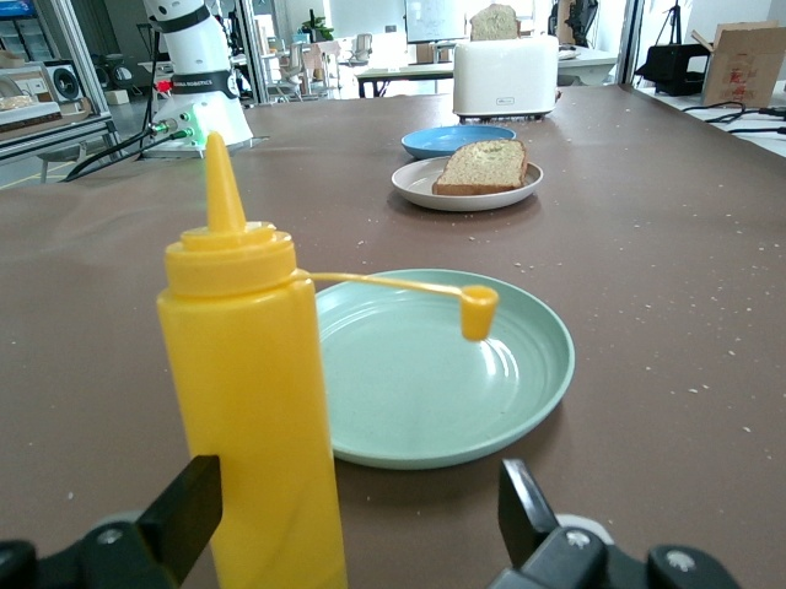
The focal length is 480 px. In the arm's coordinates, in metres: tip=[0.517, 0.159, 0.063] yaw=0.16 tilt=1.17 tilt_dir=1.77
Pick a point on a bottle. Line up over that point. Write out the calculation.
Bottle: pixel (252, 406)
Where the gripper would land: (384, 582)
Error right in the picture: about -0.023 m
Error up in the picture: about -0.021 m (as if seen from straight overhead; perspective puts the point's pixel above the landing spot)
Picture right, in the arm's axes = (cos(yaw), sin(yaw)) = (cos(0.16), sin(0.16)) = (0.987, 0.159)
Picture up, in the arm's axes = (-sin(yaw), cos(yaw)) = (-0.159, 0.987)
Move = error right * picture right + error up * picture up = -0.023 * (0.987, 0.159) + (-0.021) * (-0.159, 0.987) = (-0.019, -0.024) m
Goal = tip + move = (0.517, 0.159) + (-0.019, -0.024) = (0.498, 0.135) m
Distance to move = sqrt((-0.019)^2 + (-0.024)^2) = 0.031 m
Lined up before the move (within 0.02 m)? 0.031 >= 0.02, so no
